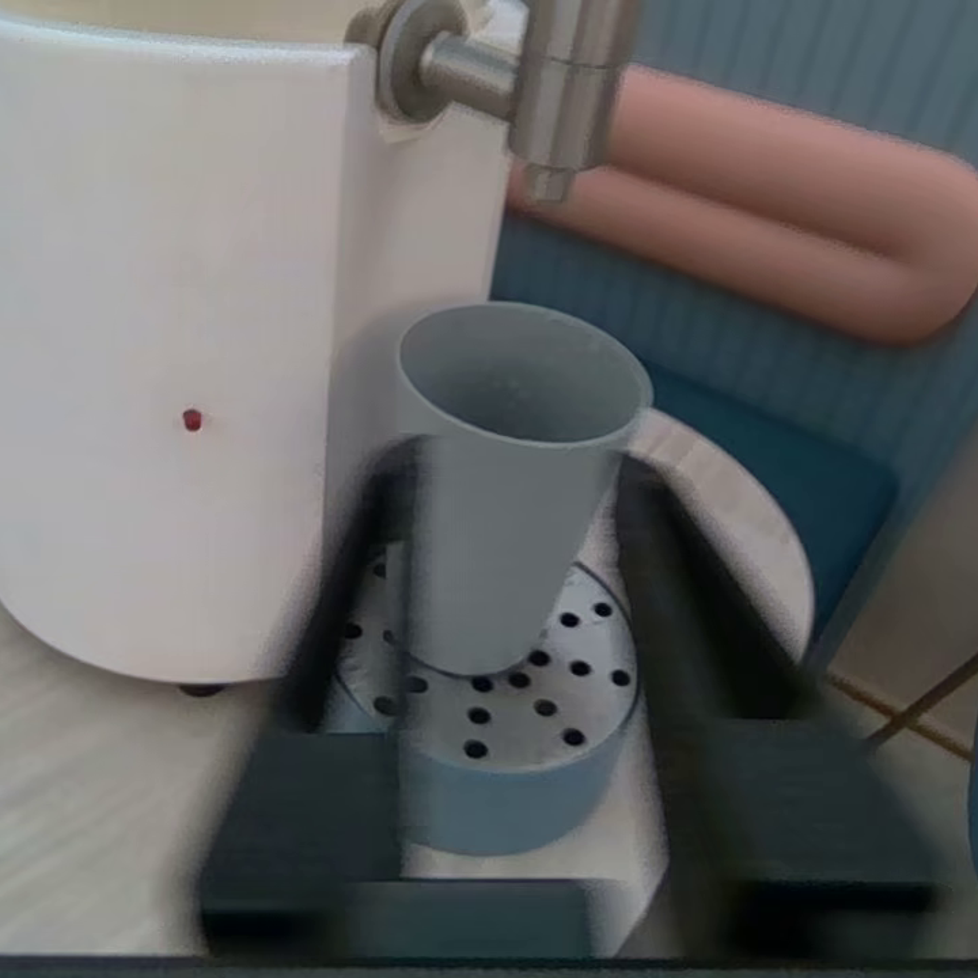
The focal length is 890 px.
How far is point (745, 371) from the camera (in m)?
1.191
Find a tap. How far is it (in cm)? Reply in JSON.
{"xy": [561, 95], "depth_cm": 20.9}
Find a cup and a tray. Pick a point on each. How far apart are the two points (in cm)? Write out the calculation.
Cup: pixel (514, 477), depth ≈ 24.2 cm
Tray: pixel (514, 708), depth ≈ 29.9 cm
Gap across the image ≈ 7.7 cm
Depth gap = 29.9 - 24.2 = 5.7 cm
Distance = √(gap across the image² + depth gap²) = √(7.7² + 5.7²) = 9.6 cm
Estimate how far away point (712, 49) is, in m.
1.024
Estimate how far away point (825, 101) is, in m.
0.977
